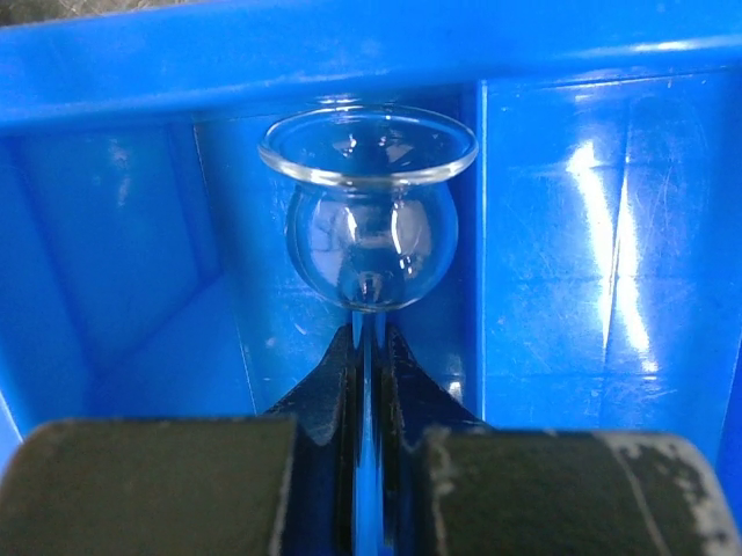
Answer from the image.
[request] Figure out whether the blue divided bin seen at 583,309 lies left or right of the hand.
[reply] Right
